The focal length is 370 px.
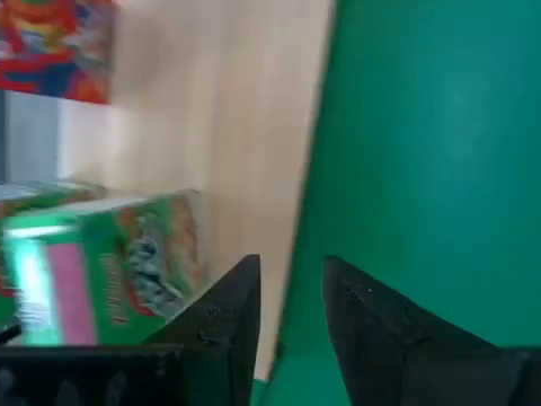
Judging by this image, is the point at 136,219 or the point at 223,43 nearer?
the point at 136,219

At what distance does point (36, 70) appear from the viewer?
0.661 feet

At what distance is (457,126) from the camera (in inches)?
9.95

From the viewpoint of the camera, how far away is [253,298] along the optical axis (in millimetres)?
82

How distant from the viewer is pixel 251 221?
0.254 metres

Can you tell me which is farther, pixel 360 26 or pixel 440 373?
pixel 360 26

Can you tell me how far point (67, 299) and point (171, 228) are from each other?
82mm

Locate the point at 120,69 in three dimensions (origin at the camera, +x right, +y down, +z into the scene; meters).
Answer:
(-0.108, -0.096, 0.259)

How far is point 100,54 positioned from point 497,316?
0.334 m

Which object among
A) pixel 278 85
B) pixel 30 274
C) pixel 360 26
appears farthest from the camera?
pixel 360 26

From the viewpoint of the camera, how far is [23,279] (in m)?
0.147

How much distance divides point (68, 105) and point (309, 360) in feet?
0.916

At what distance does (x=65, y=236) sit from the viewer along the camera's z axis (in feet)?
0.487

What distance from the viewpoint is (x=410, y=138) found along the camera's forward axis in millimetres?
261

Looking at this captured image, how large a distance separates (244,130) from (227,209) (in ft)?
0.183

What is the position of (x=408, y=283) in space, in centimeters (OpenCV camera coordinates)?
(10.3, 6.0, 27.5)

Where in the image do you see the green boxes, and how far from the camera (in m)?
[109,265], 0.169 m

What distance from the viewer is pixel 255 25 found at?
233 millimetres
